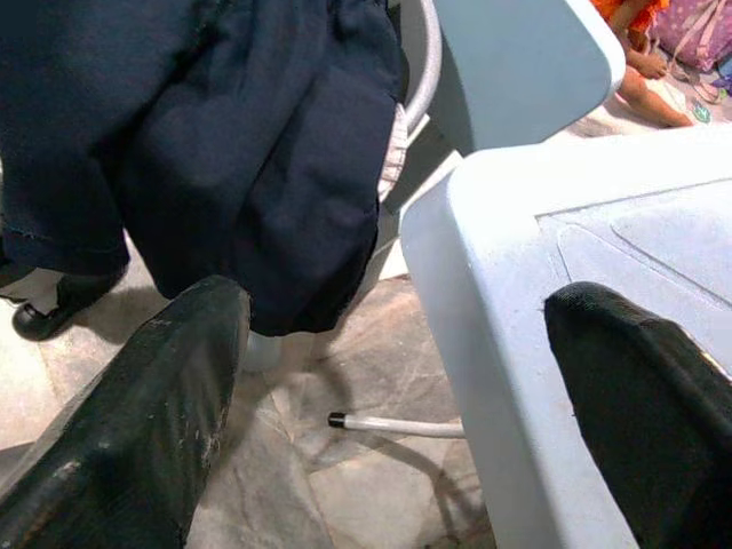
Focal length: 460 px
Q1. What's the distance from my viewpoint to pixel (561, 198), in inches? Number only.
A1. 6.0

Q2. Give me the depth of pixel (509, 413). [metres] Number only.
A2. 0.127

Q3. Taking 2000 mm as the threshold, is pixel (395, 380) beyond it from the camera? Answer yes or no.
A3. no

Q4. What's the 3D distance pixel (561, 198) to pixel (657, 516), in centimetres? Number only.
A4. 10.4

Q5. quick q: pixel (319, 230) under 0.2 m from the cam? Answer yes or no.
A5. no

